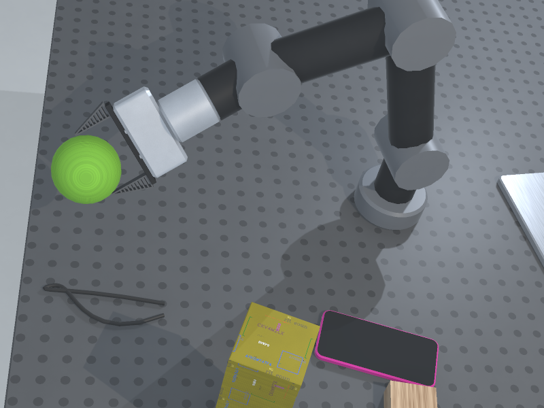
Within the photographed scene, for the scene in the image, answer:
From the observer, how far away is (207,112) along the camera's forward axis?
1.015 metres

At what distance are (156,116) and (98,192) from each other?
0.361ft

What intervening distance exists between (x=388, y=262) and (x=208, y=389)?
319 millimetres

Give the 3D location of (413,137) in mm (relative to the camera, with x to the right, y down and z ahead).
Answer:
(178, -84, 1108)

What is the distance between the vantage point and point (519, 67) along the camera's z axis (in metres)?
1.530

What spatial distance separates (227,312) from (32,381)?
244 millimetres

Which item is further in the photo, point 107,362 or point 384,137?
point 384,137

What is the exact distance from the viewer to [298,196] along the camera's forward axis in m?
1.232

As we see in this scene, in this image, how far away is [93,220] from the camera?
3.736ft

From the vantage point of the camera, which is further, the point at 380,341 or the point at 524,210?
the point at 524,210

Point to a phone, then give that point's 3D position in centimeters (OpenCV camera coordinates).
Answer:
(377, 349), at (12.8, 17.8, 107.5)

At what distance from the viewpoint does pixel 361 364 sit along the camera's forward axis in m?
1.056

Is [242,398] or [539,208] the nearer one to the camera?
[242,398]

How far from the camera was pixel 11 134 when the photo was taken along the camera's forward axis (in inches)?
80.60

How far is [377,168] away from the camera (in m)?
1.247

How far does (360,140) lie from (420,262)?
0.235 meters

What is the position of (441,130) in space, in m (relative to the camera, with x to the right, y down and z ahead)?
(0.266, -0.116, 1.382)

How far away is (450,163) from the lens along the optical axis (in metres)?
1.335
